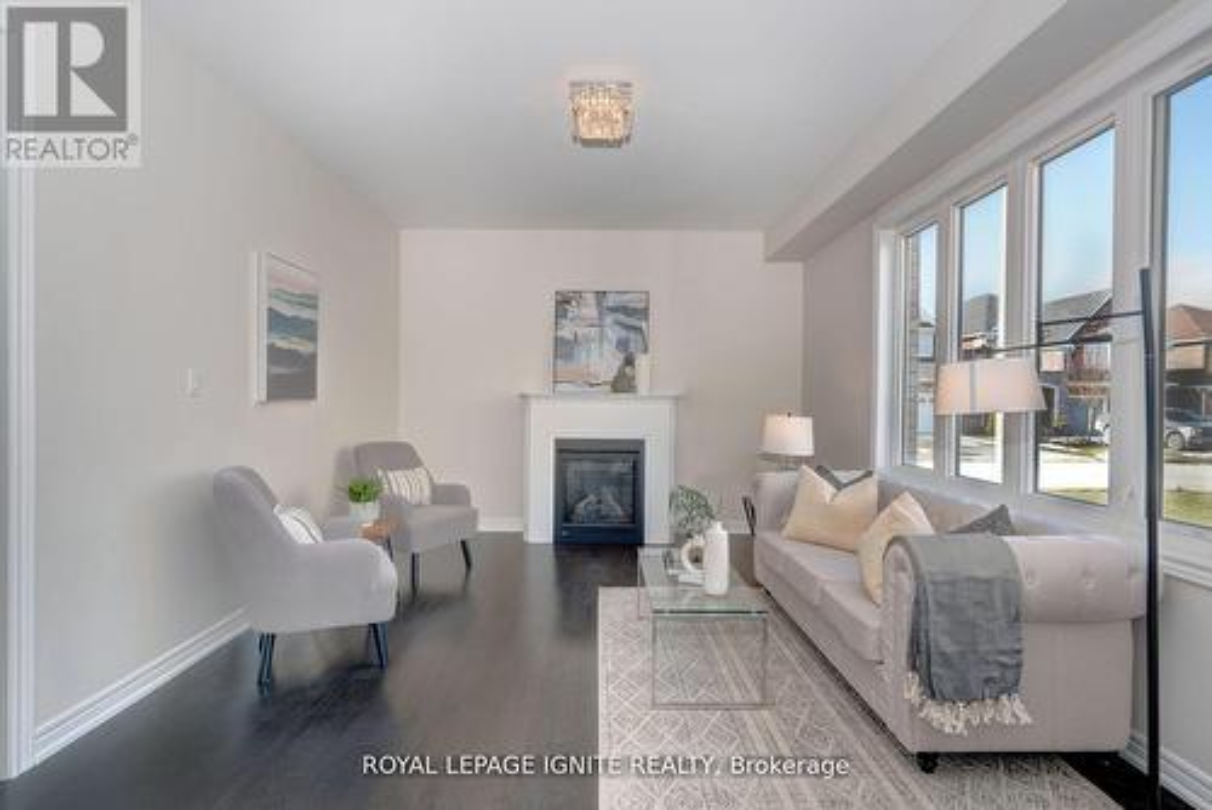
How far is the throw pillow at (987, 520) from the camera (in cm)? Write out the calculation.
Opposite edges: (948, 533), (1007, 507)
Real size ≈ 24.5 cm
Size in pixels = √((1007 − 948)² + (533 − 507)²) = 64 px
Focal length ≈ 670 px
Distance from the camera = focal length × real size ÷ size in pixels = 670 × 24.5 ÷ 64 = 256.5 cm
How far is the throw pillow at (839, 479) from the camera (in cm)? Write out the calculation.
Opposite edges: (814, 469), (873, 475)
Real size ≈ 35.3 cm
Size in pixels = √((873 − 814)² + (475 − 469)²) = 59 px
Distance from the camera = focal length × real size ÷ size in pixels = 670 × 35.3 ÷ 59 = 400.9 cm
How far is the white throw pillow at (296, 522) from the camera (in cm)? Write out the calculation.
Opposite edges: (275, 508), (322, 541)
Real size ≈ 26.4 cm
Size in pixels = √((322 − 275)² + (541 − 508)²) = 57 px
Distance from the camera = focal length × real size ÷ size in pixels = 670 × 26.4 ÷ 57 = 310.3 cm
